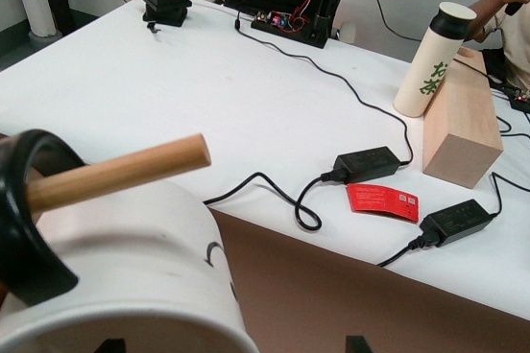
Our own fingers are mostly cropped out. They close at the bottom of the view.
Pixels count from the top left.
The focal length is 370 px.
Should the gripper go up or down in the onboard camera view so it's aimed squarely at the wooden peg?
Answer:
up
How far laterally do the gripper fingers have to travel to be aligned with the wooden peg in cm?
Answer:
2.8 left
